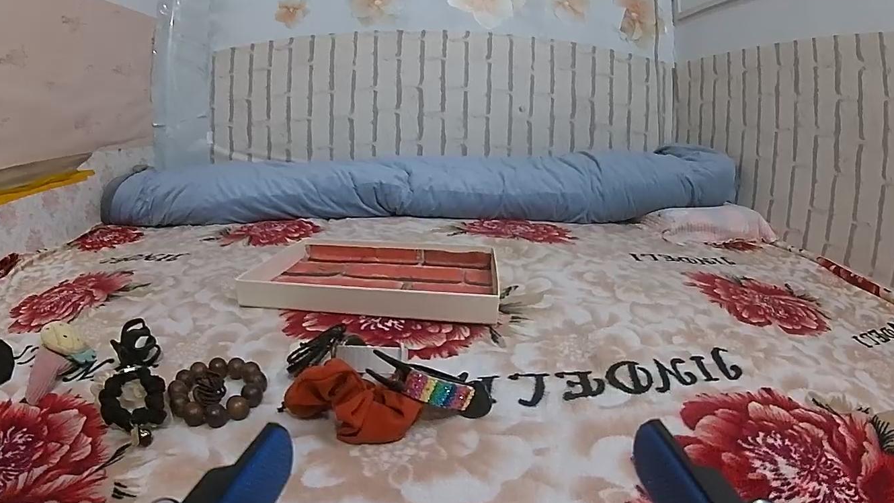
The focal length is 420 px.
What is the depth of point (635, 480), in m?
0.225
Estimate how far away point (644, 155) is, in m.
1.107
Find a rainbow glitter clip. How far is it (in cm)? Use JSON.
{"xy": [461, 395], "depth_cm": 28.8}
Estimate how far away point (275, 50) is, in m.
1.210
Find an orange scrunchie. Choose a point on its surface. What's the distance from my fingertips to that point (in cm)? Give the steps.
Where the fingertips would meet: pixel (464, 415), depth ≈ 12.9 cm
Orange scrunchie: pixel (372, 413), depth ≈ 26.0 cm
Forward = object depth − fingertip depth = 26.0 − 12.9 = 13.1 cm
Right of the fingertips ≈ -5.9 cm
Down from the fingertips ≈ 3.7 cm
Straight-line distance = √(forward² + right² + down²) = √(13.1² + (-5.9)² + 3.7²) = 14.8 cm
